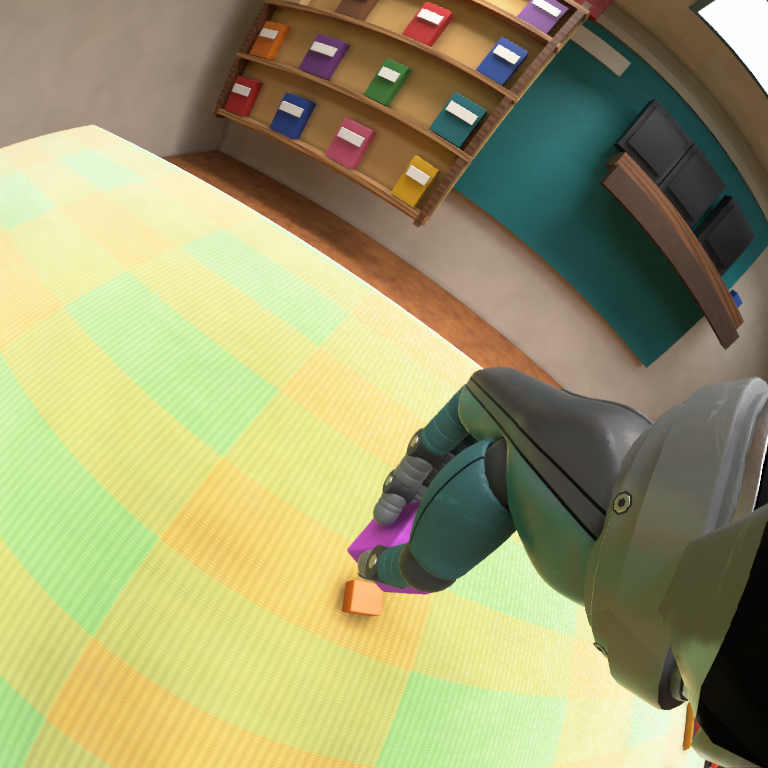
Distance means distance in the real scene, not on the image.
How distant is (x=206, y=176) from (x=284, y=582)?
10.599ft

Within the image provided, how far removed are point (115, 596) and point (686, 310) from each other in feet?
12.492

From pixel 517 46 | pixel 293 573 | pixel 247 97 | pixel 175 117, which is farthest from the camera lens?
pixel 175 117

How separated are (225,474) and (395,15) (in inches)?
108.65

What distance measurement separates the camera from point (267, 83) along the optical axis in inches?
68.98

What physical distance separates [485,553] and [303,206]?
3.243 metres

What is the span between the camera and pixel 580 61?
1.371m

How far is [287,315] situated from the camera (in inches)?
21.91

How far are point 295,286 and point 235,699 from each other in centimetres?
65.1

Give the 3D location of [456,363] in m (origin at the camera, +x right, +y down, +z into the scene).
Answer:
(0.164, -0.046, 0.743)

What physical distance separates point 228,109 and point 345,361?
9.285ft

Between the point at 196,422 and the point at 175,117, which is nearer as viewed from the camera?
the point at 196,422

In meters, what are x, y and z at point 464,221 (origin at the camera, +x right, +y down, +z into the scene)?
(0.706, -1.424, 2.628)

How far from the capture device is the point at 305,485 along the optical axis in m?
0.389

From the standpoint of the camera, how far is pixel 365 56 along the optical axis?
4.942 ft

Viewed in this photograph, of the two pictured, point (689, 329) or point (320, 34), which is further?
point (689, 329)

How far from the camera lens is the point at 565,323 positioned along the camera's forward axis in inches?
111.77

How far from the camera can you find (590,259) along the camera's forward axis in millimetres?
2348

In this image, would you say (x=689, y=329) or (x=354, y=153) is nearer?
(x=354, y=153)

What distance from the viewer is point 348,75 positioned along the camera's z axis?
5.331 ft

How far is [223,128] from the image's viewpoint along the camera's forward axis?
2.567m

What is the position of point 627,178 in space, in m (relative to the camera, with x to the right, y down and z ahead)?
(1.689, -1.426, 1.561)

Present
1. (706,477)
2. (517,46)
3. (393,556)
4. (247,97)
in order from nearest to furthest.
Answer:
(706,477), (393,556), (517,46), (247,97)
